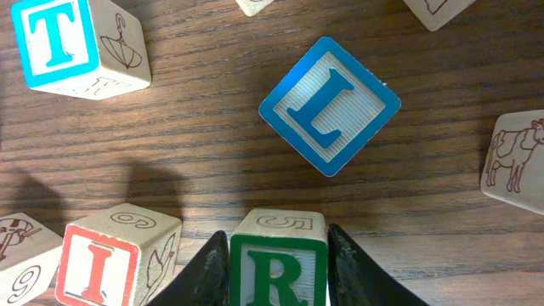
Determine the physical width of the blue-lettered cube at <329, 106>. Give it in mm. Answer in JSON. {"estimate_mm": 30}
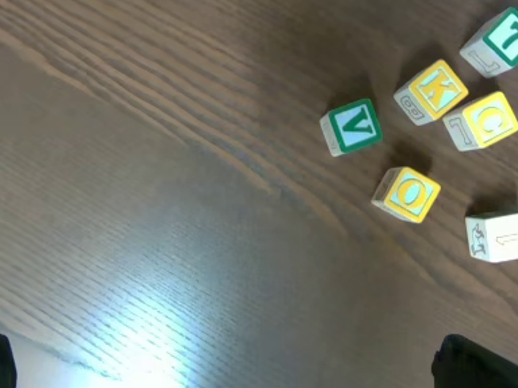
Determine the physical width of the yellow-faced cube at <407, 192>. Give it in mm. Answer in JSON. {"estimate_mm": 37}
